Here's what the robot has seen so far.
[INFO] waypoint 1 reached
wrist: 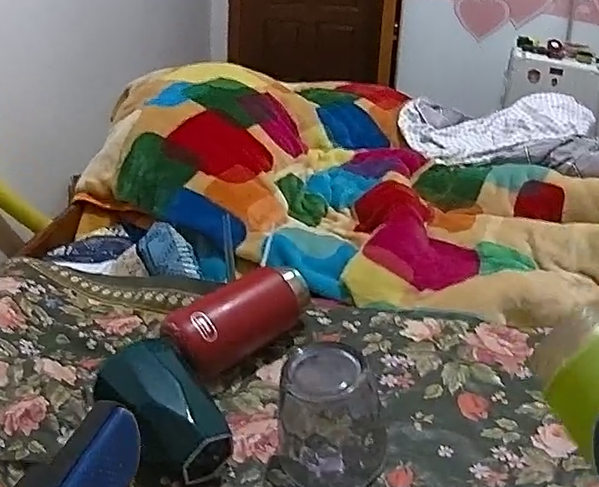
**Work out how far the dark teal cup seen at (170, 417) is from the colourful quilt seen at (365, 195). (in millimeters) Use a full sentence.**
As the crow flies, the dark teal cup seen at (170, 417) to the colourful quilt seen at (365, 195) is 606 mm.

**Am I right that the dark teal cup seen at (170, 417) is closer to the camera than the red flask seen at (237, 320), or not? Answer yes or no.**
Yes

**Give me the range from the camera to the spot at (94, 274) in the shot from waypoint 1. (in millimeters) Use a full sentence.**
The camera is separated from the spot at (94, 274) in the shot from waypoint 1 by 739 mm.

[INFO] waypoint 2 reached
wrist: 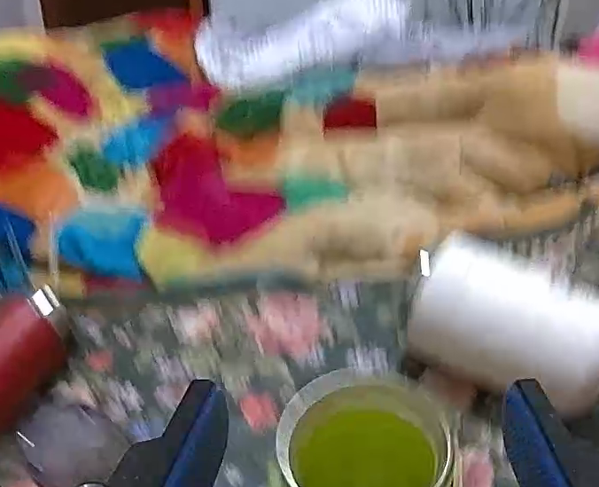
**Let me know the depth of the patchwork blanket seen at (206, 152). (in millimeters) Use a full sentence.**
The camera is separated from the patchwork blanket seen at (206, 152) by 739 mm.

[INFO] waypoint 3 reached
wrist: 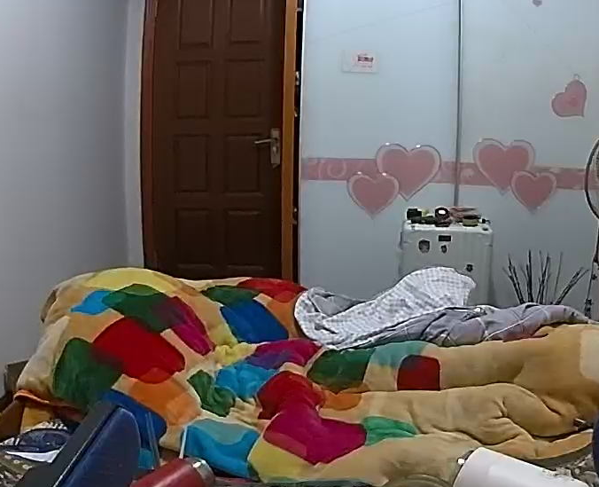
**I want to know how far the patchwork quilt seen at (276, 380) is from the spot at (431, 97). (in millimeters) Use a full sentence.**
The patchwork quilt seen at (276, 380) and the spot at (431, 97) sit about 1712 mm from each other.

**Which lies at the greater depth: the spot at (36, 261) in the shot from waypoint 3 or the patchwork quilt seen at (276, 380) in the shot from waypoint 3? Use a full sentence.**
Comparing the spot at (36, 261) in the shot from waypoint 3 with the patchwork quilt seen at (276, 380) in the shot from waypoint 3, the object at greater depth is the spot at (36, 261) in the shot from waypoint 3.

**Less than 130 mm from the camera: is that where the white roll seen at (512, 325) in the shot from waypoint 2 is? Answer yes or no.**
No

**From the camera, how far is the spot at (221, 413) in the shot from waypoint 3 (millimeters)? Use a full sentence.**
Looking through the camera, the spot at (221, 413) in the shot from waypoint 3 is about 968 mm away.

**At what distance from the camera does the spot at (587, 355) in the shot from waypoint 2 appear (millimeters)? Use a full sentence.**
The range from the camera to the spot at (587, 355) in the shot from waypoint 2 is 289 mm.

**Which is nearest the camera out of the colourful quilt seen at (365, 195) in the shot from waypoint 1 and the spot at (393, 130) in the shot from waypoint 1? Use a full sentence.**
Weighing the colourful quilt seen at (365, 195) in the shot from waypoint 1 against the spot at (393, 130) in the shot from waypoint 1 for camera distance, the nearer is the colourful quilt seen at (365, 195) in the shot from waypoint 1.

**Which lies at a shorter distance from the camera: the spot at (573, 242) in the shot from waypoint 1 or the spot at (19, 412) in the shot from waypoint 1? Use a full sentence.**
The nearer to the camera, of the spot at (573, 242) in the shot from waypoint 1 and the spot at (19, 412) in the shot from waypoint 1, is the spot at (19, 412) in the shot from waypoint 1.

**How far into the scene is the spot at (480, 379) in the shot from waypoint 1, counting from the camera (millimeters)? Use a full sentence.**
The distance between the lens and the spot at (480, 379) in the shot from waypoint 1 is 413 mm.

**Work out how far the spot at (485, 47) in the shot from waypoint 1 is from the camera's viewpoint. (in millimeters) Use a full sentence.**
The distance between the lens and the spot at (485, 47) in the shot from waypoint 1 is 2056 mm.

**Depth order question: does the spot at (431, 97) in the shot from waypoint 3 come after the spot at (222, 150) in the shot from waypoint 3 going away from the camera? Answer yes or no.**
No

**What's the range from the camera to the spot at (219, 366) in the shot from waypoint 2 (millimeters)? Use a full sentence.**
Measured from the camera, the spot at (219, 366) in the shot from waypoint 2 is 391 mm away.

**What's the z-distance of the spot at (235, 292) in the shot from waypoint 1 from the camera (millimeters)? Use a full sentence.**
The camera depth at the spot at (235, 292) in the shot from waypoint 1 is 437 mm.

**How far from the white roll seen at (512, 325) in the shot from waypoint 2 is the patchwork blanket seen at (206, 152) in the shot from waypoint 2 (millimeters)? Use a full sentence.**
As the crow flies, the patchwork blanket seen at (206, 152) in the shot from waypoint 2 to the white roll seen at (512, 325) in the shot from waypoint 2 is 529 mm.

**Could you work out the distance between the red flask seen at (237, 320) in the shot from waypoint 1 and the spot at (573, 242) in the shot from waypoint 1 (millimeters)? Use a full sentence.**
Between the red flask seen at (237, 320) in the shot from waypoint 1 and the spot at (573, 242) in the shot from waypoint 1, the distance is 552 mm.

